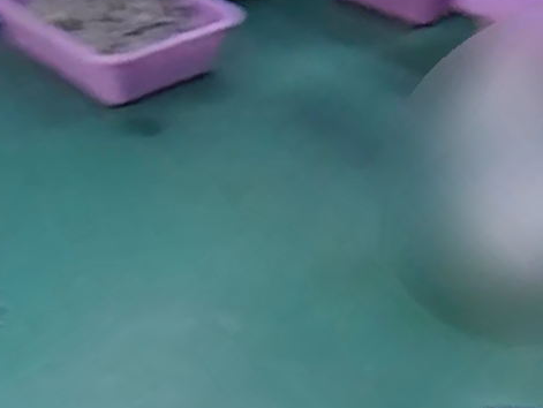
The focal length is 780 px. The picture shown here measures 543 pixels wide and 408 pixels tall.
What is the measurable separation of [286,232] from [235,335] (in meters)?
0.157

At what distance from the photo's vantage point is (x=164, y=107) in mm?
949

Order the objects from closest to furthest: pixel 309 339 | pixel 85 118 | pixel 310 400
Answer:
1. pixel 310 400
2. pixel 309 339
3. pixel 85 118

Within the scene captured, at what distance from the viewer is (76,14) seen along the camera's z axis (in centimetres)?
99.8

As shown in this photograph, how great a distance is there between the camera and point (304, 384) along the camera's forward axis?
0.587 m

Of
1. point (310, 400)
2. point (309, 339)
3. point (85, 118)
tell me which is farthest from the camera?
point (85, 118)

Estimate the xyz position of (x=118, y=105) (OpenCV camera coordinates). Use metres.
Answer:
(-0.189, -0.121, 0.935)

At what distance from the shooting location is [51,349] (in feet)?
1.961

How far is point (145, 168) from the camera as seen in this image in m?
0.825

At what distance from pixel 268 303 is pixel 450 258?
19.3 cm

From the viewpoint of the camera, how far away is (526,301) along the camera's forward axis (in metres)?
0.704

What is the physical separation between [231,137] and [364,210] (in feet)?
0.592

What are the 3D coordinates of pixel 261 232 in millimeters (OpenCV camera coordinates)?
(-12, 27, 747)

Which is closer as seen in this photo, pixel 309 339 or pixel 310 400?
pixel 310 400

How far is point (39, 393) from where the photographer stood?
22.06 inches

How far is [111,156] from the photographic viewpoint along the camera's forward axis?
843 mm

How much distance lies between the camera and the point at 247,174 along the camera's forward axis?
825 millimetres

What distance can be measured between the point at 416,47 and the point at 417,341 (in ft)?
1.944

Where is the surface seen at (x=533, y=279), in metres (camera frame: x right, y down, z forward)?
(0.233, 0.068, 0.731)

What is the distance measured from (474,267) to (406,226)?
0.079m

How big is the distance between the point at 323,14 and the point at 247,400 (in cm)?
74.3

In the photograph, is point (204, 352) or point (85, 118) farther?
point (85, 118)
